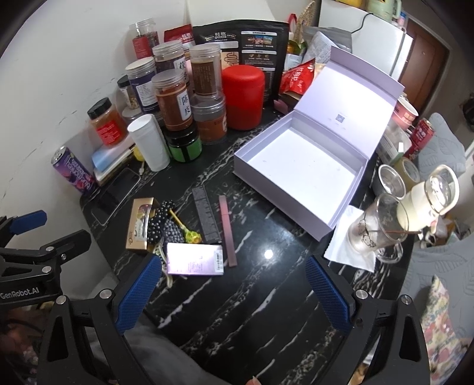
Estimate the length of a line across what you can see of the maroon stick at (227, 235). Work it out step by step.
True size ≈ 13.1 cm
Opposite edges: (221, 195), (232, 267)
Size in pixels = √((232 − 221)² + (267 − 195)²) = 73 px
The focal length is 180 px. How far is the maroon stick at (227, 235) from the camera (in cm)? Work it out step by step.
Distance from the camera = focal length × true size / size in pixels = 180 × 13.1 / 73 = 32.3 cm
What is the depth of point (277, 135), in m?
0.413
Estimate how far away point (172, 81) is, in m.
0.242
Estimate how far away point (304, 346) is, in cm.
21.9
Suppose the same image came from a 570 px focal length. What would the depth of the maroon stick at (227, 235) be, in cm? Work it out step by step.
Distance from the camera = focal length × true size / size in pixels = 570 × 13.1 / 73 = 102.3 cm
